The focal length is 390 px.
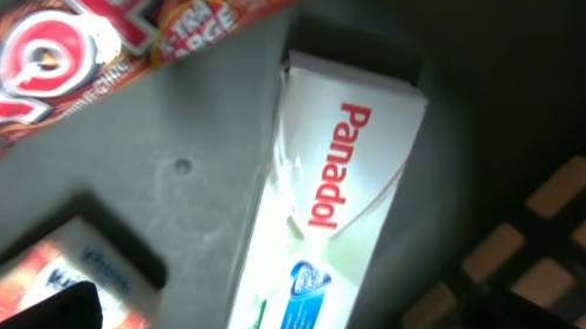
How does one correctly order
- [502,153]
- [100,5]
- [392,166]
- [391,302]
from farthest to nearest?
1. [391,302]
2. [502,153]
3. [392,166]
4. [100,5]

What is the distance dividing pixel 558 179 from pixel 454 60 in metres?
0.061

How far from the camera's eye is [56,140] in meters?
0.150

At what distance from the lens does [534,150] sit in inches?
6.37

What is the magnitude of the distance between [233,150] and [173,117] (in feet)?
0.088

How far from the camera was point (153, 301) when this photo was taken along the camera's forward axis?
0.542ft

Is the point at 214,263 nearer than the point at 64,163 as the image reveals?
No

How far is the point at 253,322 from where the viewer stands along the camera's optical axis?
0.521 ft

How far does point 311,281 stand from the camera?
6.04 inches

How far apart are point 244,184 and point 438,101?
85mm

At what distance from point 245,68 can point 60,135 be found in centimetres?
7.8

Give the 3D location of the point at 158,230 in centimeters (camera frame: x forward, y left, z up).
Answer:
(16.7, 5.9, -2.9)

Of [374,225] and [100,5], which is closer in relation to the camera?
[100,5]

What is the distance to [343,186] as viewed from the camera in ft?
0.460

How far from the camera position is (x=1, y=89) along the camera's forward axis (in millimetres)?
119

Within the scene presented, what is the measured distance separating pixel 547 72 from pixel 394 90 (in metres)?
0.068

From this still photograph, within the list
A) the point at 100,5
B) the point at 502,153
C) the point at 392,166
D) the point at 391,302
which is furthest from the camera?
the point at 391,302

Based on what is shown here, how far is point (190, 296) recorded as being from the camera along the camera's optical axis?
18.1 centimetres

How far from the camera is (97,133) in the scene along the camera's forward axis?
15.0 centimetres

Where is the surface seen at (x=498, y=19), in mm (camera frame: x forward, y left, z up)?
(144, -77, 54)

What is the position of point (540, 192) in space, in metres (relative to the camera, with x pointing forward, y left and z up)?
(0.152, -0.098, -0.011)

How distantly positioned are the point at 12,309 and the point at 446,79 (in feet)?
0.618

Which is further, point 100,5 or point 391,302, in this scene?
point 391,302
